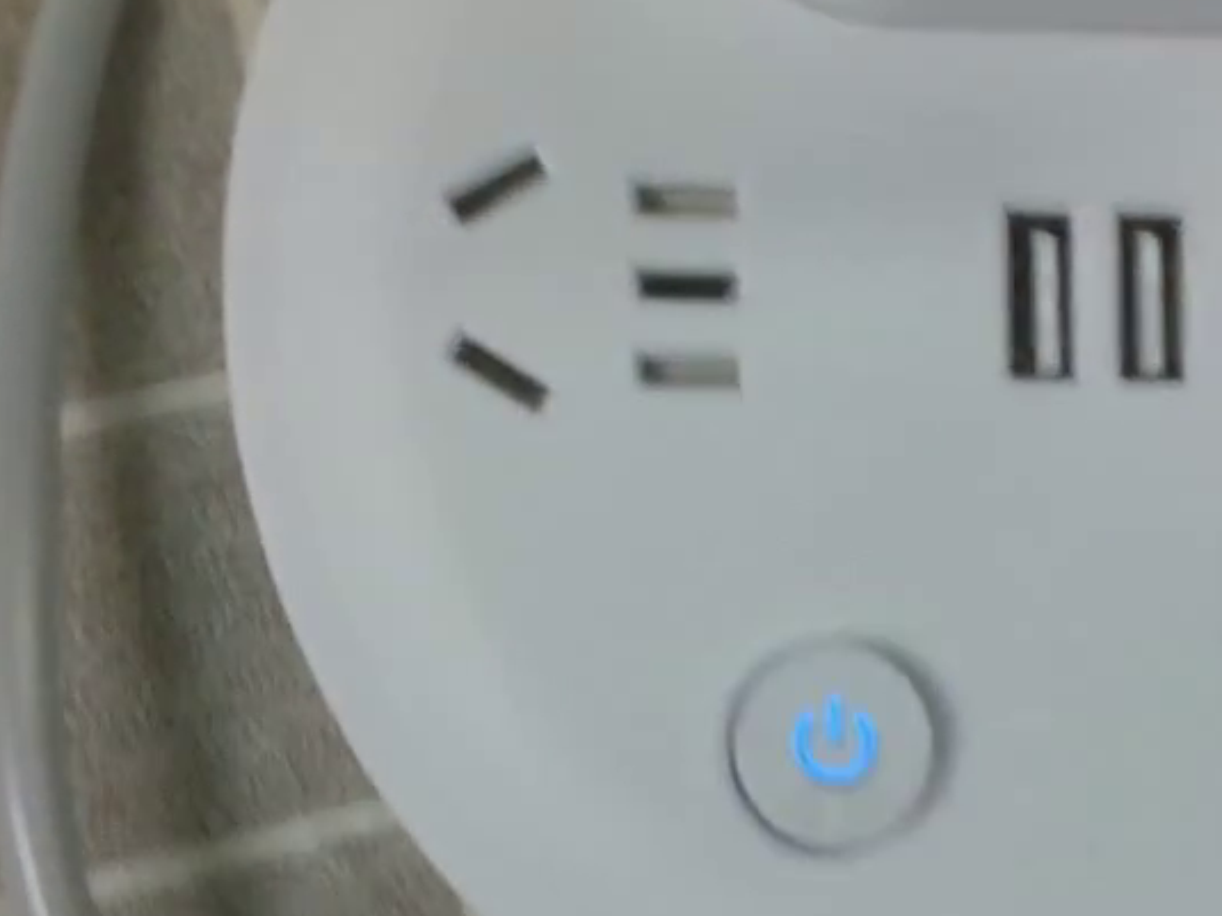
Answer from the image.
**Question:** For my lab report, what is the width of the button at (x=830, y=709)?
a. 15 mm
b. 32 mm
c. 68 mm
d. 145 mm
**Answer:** a.

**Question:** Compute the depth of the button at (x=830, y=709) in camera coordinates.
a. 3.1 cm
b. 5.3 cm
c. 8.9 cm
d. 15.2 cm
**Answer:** d.

